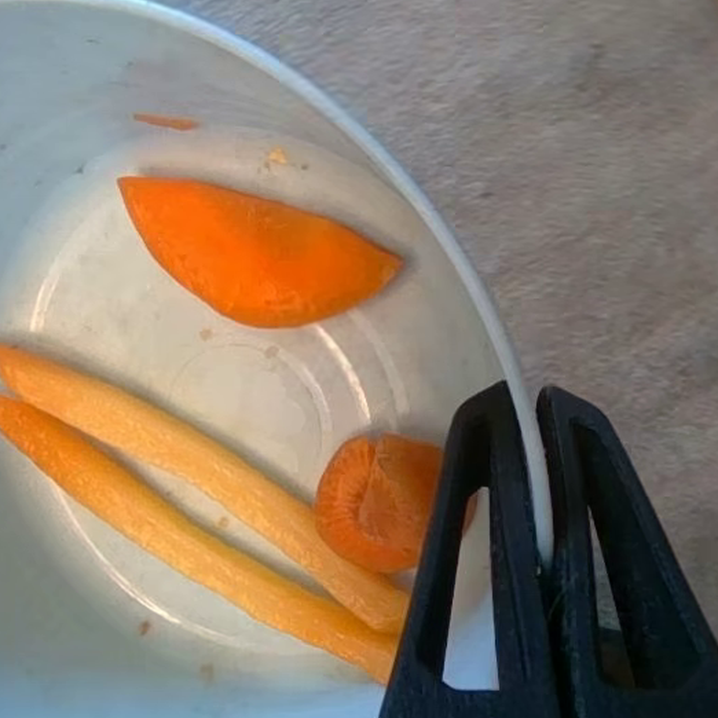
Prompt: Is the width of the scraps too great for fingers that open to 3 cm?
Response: Nope.

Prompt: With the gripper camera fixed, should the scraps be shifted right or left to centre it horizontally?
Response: Right.

